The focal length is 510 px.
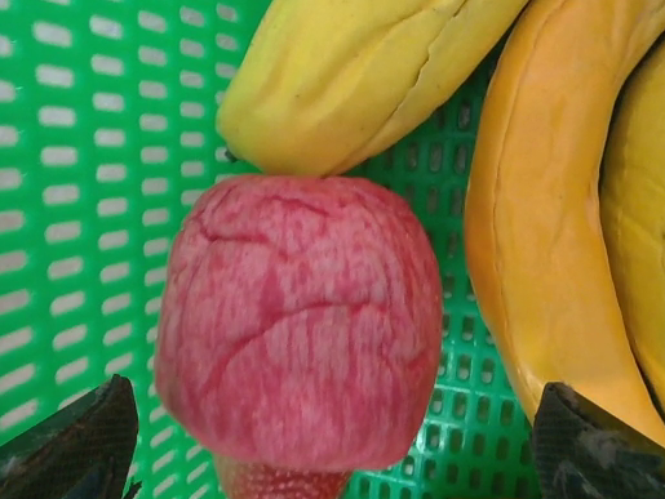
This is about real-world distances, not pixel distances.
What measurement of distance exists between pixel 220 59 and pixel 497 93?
68 mm

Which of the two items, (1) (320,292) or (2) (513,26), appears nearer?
(1) (320,292)

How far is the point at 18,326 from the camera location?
0.305ft

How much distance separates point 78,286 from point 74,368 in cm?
1.7

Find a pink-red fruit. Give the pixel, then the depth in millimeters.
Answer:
[297, 317], 91 millimeters

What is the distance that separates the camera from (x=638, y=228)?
0.103m

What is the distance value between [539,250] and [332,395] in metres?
0.052

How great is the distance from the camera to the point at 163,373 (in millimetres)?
101

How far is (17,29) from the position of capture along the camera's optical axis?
8.4cm

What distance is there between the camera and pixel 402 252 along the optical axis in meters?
0.098

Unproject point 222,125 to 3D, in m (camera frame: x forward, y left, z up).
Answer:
(0.117, 0.025, 0.029)

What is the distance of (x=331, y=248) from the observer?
92 mm

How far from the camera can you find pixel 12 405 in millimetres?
95

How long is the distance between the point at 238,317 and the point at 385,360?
0.028 meters

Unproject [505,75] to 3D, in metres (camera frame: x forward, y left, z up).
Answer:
(0.106, -0.037, 0.037)

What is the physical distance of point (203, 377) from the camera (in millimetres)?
95

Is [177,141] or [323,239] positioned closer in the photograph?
[323,239]

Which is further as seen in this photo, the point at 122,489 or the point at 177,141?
the point at 177,141
